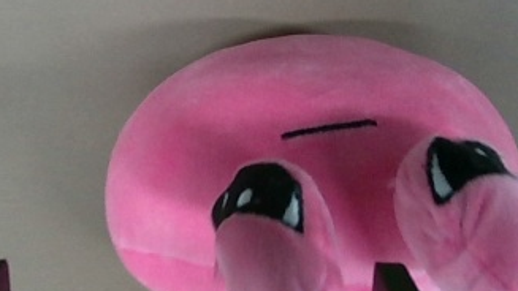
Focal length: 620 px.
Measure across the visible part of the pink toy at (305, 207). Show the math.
Real size ≈ 16.9 cm
Edges: (131, 271), (510, 134)
Apparent size = √((510 - 131)² + (271 - 134)²) = 403 px
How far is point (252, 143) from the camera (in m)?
0.23
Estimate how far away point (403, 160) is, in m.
0.20
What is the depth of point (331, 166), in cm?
21.6
